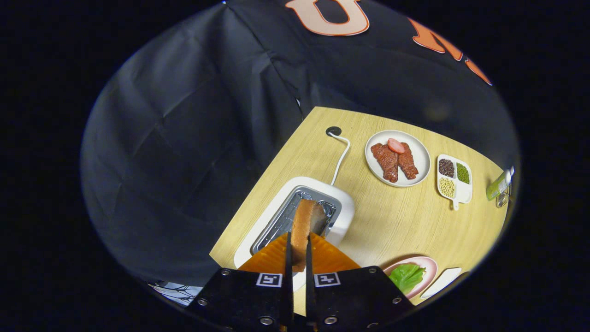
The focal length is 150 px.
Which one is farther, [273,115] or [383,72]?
[273,115]

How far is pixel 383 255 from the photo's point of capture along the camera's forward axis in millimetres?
258

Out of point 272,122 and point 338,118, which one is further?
point 272,122

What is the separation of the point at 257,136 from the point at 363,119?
558mm

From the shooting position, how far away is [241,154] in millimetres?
772

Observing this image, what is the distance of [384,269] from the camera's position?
0.736 ft

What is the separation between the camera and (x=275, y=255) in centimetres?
9.8

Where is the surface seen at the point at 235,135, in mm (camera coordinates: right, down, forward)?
(-327, -213, 713)

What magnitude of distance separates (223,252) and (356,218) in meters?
0.418

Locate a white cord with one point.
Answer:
(340, 159)

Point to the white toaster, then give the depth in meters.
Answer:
(343, 214), 0.196 meters

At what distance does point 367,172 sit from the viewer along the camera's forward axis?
0.390m

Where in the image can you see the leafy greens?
[405, 276]

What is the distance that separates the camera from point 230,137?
68.7cm

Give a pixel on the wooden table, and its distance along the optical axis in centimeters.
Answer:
[401,221], 28.8 centimeters

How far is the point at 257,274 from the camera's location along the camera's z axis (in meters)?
0.064

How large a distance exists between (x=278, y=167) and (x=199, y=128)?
426mm

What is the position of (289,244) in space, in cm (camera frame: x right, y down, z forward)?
(-0.9, 7.3, 11.8)

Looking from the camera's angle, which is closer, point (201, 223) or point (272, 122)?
point (201, 223)

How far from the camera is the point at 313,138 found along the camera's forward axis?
0.522 m

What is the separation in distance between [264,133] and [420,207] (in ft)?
2.602

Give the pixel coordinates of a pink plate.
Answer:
[431, 265]
